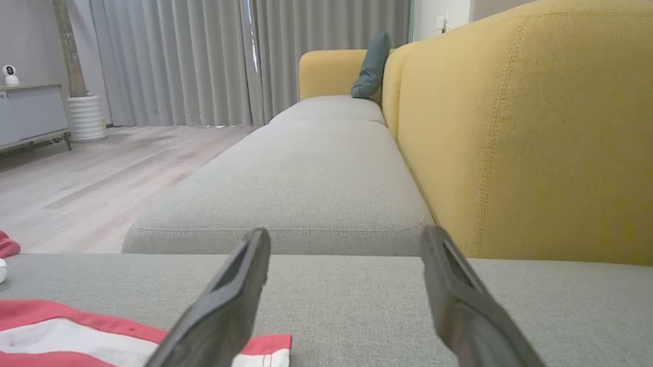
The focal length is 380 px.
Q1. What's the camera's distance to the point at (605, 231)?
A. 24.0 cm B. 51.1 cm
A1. B.

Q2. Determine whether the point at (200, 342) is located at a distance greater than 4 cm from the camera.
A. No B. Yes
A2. B.

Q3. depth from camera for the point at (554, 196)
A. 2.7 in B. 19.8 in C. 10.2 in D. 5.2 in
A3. B.

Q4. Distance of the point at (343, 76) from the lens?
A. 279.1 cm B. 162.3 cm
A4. A.

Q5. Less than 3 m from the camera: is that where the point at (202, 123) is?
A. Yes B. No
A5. B.

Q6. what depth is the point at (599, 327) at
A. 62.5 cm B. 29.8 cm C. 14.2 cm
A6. B.

